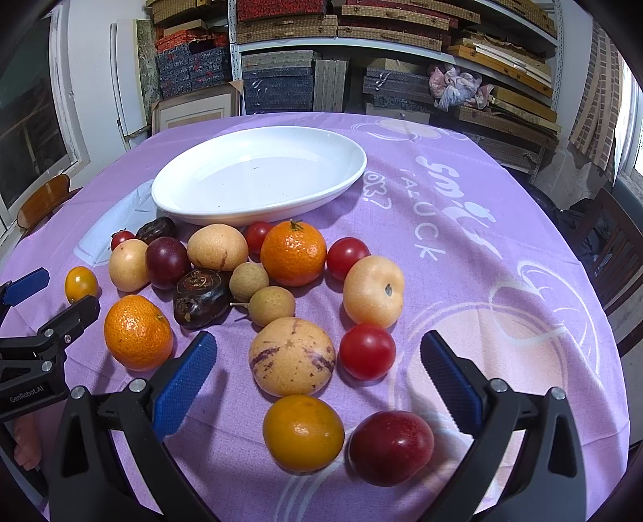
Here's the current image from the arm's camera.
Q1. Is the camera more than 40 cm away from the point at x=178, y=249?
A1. nope

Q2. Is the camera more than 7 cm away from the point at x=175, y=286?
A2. yep

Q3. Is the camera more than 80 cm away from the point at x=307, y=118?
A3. nope

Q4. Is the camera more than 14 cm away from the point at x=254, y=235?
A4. yep

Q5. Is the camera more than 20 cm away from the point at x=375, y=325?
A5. nope

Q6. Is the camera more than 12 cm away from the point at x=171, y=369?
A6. nope

